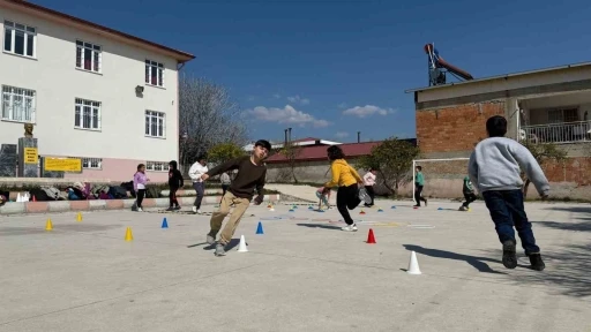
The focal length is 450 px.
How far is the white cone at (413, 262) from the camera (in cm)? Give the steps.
Endpoints: (415, 251), (409, 274)
Real size ~ 25.8 cm
Apparent size = sqrt((415 - 409)**2 + (274 - 251)**2) = 24 px
Distance from the camera = focal length * real size / apparent size = 450 * 25.8 / 24 = 483.8 cm
